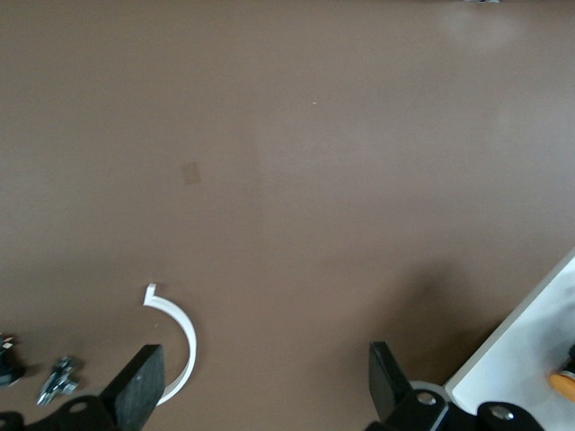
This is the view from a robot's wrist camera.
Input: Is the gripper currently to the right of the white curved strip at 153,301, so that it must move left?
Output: Yes.
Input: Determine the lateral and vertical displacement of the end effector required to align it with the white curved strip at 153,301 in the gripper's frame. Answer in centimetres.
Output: left: 18.3 and down: 8.1
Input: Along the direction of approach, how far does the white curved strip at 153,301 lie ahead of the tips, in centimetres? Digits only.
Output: 31.6
